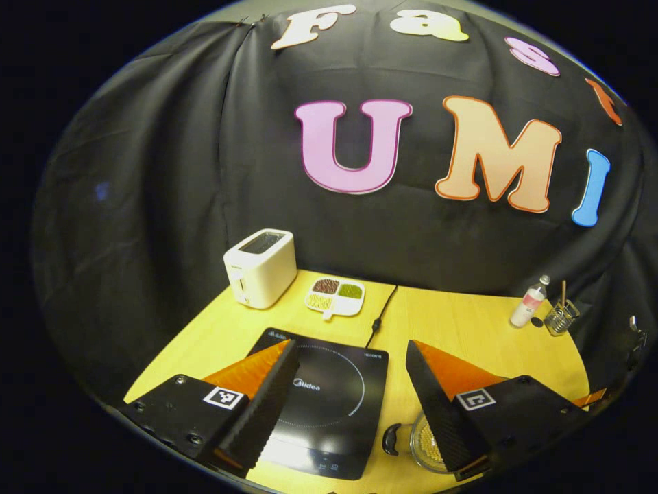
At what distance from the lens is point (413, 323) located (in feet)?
1.614

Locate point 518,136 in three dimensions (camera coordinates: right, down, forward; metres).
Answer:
(0.434, -0.306, 0.303)

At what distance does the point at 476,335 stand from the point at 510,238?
315mm

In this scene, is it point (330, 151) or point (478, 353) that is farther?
point (330, 151)

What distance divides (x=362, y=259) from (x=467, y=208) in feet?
1.131

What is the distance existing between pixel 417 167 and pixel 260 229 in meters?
0.517

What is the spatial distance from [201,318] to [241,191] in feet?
1.474

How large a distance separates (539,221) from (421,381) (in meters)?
0.613

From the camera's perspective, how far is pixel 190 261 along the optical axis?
0.652 metres

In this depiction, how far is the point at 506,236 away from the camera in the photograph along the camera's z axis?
451 mm

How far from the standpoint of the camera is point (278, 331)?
1.391ft

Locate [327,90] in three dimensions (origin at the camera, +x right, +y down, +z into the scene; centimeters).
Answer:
(-2.0, -47.5, 44.8)

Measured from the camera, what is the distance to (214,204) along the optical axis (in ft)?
2.191

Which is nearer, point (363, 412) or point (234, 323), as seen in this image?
point (363, 412)

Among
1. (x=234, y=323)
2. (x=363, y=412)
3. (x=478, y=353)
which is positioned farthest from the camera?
(x=234, y=323)

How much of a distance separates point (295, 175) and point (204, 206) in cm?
33.4

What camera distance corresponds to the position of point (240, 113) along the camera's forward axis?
21.24 inches

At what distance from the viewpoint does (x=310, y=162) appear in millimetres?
569

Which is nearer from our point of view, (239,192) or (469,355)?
(469,355)

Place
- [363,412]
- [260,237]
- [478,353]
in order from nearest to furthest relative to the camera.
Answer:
[363,412]
[478,353]
[260,237]

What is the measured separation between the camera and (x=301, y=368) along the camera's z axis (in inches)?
13.37

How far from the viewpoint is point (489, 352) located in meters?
0.361

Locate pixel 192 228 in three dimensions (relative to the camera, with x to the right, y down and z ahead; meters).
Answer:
(-0.457, -0.071, 0.631)
